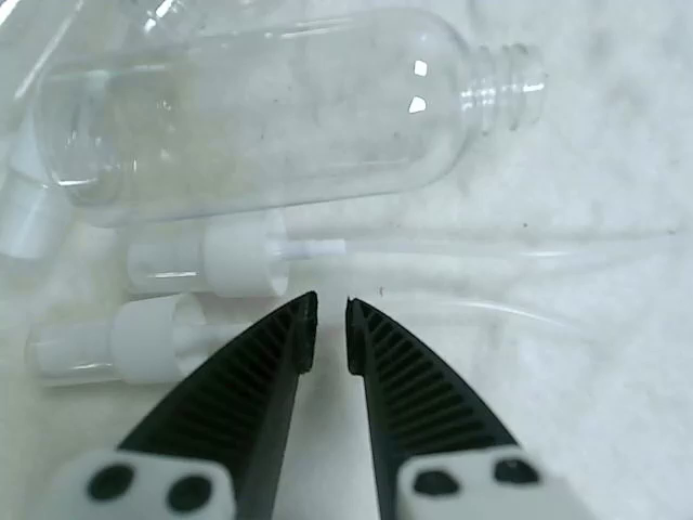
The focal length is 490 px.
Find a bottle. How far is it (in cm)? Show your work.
Position in the image: (366, 103)
Edges: (42, 155), (544, 75)
Span in pixels = √((544 − 42)² + (155 − 75)²) = 508 px
Physical span ≈ 14.7 cm
Distance from the camera = focal length × physical span / span in pixels = 490 × 14.7 / 508 = 14.2 cm
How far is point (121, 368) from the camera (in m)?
0.132
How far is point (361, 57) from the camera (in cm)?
14.0
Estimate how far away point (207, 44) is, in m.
0.144
